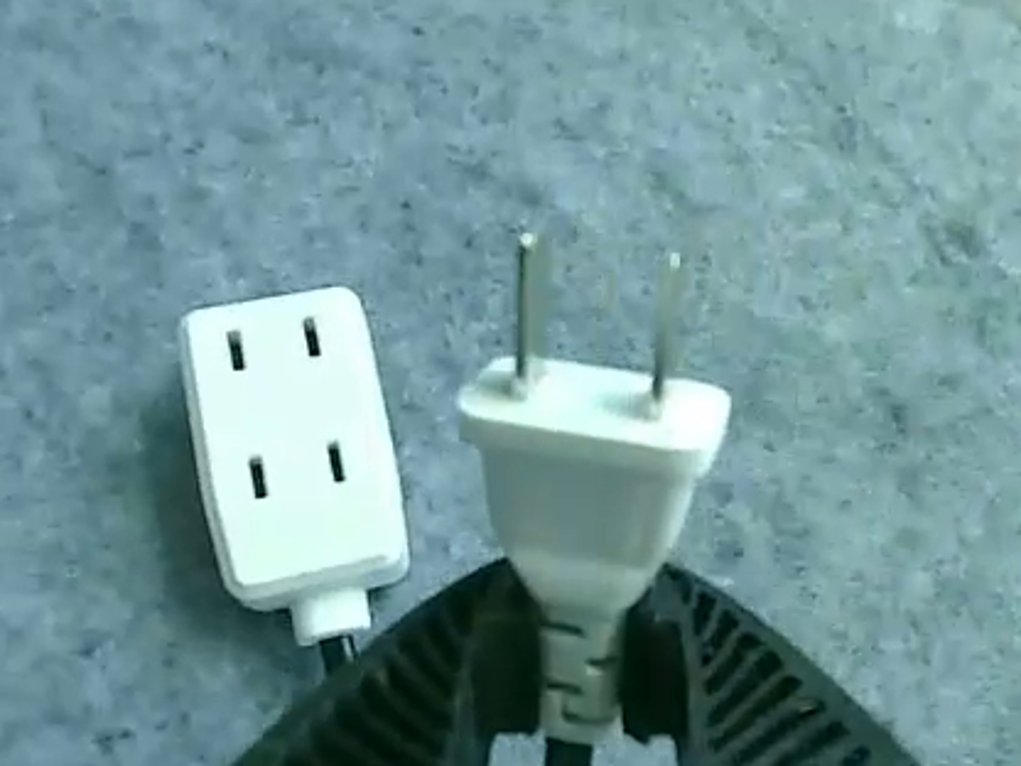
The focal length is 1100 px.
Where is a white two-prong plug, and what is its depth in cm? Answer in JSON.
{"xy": [590, 450], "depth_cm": 10.0}
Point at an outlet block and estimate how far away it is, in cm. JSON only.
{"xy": [285, 440], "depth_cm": 17.3}
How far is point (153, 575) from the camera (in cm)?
18.0
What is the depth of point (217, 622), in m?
0.179
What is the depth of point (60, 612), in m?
0.176
